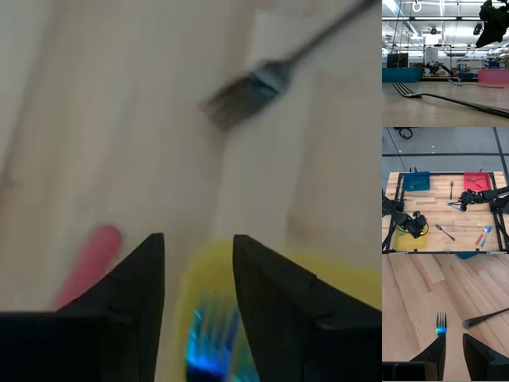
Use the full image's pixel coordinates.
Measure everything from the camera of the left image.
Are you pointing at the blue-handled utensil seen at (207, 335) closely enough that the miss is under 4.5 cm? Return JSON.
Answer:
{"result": false}
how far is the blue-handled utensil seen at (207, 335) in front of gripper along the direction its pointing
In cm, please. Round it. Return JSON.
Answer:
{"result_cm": 7}
